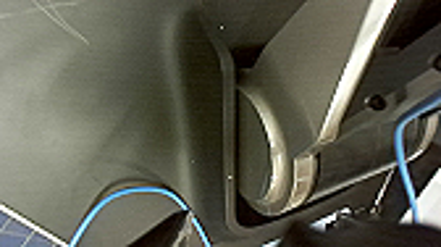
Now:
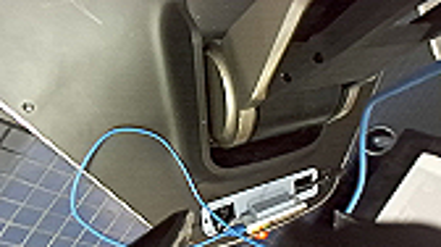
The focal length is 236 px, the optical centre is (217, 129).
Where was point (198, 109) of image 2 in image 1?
[224, 160]
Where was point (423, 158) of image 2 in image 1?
out of view
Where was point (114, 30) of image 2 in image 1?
[109, 50]
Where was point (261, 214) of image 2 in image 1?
out of view
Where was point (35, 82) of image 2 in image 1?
out of view
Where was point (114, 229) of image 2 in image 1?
out of view
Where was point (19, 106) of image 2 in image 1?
out of view
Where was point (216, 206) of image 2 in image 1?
out of view
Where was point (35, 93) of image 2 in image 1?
out of view
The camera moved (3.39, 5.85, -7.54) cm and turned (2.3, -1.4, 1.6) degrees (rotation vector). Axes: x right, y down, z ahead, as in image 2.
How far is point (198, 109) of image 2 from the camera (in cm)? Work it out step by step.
Match in image 1: (224, 160)
Lens distortion: small
With the camera's turn undone = (224, 160) rotated by (-2.3, 1.4, -1.6) degrees = (231, 169)
Shift in y = 169 - 109 = 60 px
Pixels from centre = 169 - 129 = 40 px
Depth = (focal length * move down - pixels from centre * move ahead) / shift = (236 * 5.85 - 40 * (-7.54)) / 60 = (1380.6 - (-301.6)) / 60 = 1682.2 / 60 = 28.0 cm
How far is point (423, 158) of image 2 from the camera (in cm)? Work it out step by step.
Match in image 1: out of view, so can't triangulate
Estimated depth: about 79.4 cm
